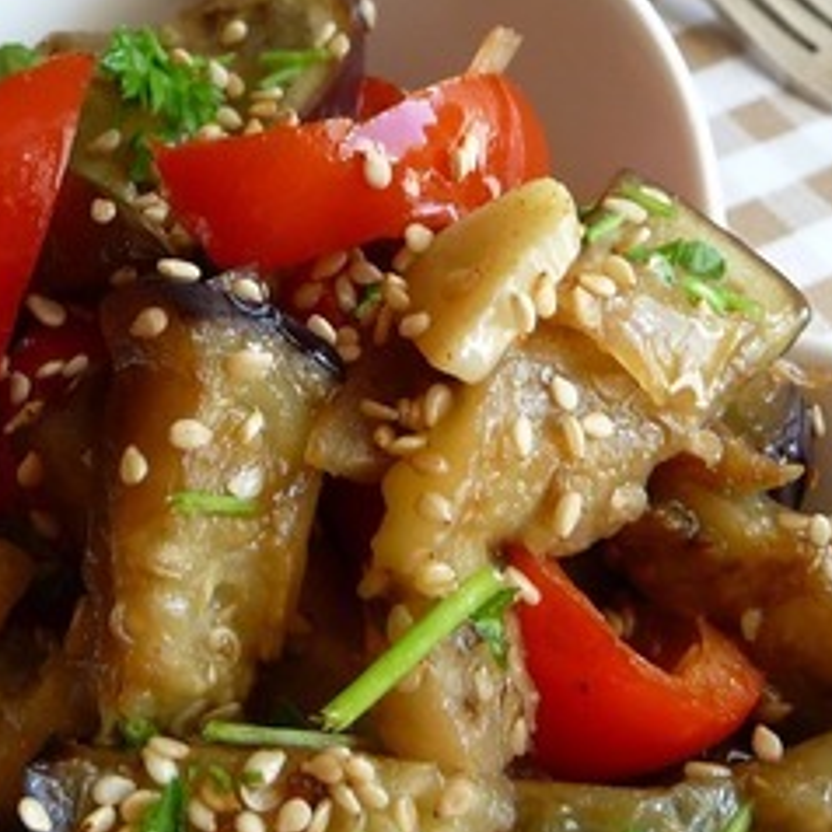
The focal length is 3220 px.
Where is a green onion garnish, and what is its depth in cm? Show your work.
Position in the image: (414, 648)
Edges: (323, 725), (501, 575)
Span in pixels = sqrt((501 - 323)**2 + (725 - 575)**2) = 233 px
True span ~ 2.0 cm
Distance from the camera = focal length * true span / span in pixels = 3220 * 2.0 / 233 = 27.6 cm
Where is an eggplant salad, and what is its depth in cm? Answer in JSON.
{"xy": [291, 529], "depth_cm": 28.9}
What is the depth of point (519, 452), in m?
0.287
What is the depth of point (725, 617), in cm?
30.7
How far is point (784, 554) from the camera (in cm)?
30.2
